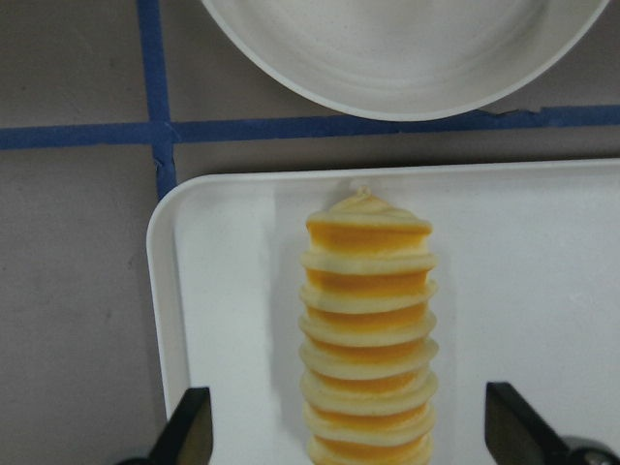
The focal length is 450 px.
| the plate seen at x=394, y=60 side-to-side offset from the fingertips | Right 3 centimeters |
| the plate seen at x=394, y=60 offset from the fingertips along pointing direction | 6 centimeters |
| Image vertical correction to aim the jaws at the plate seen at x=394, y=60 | Up |
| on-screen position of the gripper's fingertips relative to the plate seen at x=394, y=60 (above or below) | Below |
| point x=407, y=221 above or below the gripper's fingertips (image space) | Above |
